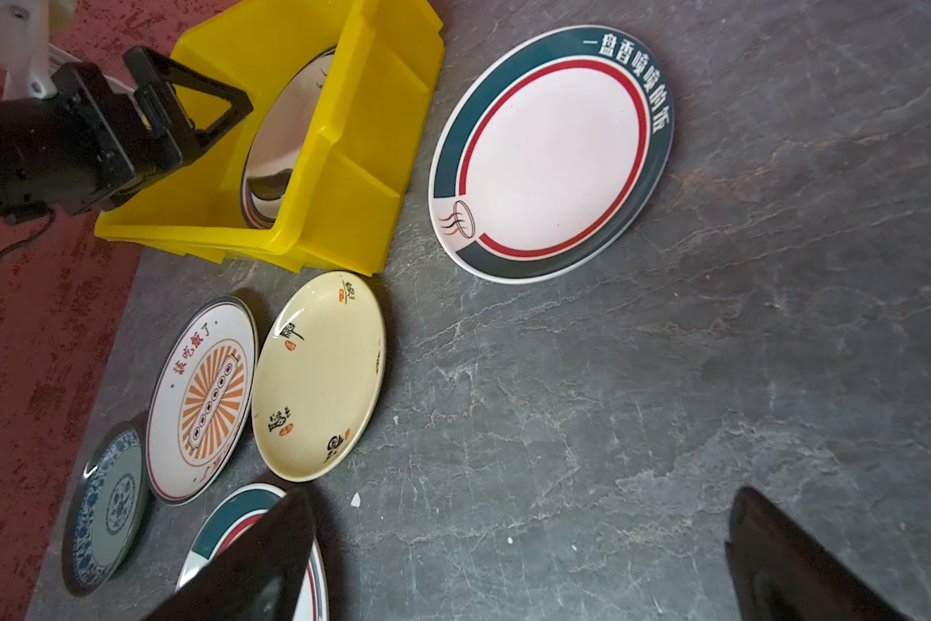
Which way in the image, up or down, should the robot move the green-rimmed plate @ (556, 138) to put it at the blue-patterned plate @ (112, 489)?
down
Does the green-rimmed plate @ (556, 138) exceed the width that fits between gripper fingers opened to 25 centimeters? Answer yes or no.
No.
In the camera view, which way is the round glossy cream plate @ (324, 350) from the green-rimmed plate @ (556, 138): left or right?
left
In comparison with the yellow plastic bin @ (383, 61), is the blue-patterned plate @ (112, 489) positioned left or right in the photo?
left
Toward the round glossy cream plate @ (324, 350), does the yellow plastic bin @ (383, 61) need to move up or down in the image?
down
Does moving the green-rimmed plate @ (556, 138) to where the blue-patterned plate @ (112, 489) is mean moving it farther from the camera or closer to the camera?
farther
